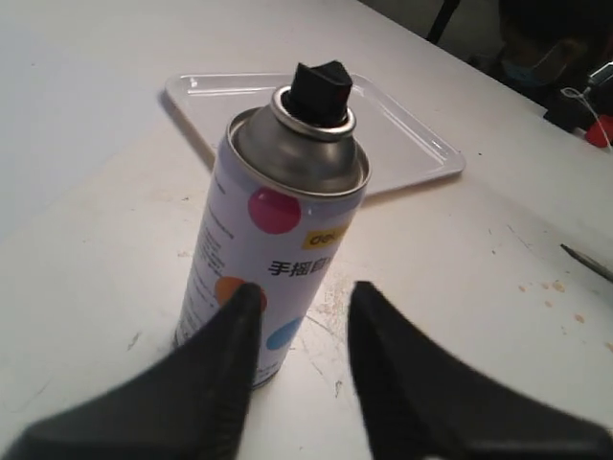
<question>The point at (505, 218) is further than the point at (184, 333) by how much?</question>
<answer>I'd say 20.4 centimeters.</answer>
<question>depth check: the point at (98, 161) beyond the point at (49, 46)? (yes/no)</question>
<answer>no</answer>
<question>With the point at (460, 343) as zero, what's the depth of the point at (486, 291)?</question>
<answer>4.6 centimeters farther.</answer>
<question>What is the depth value of the point at (111, 36)?</question>
<answer>Depth: 47.0 centimeters.</answer>
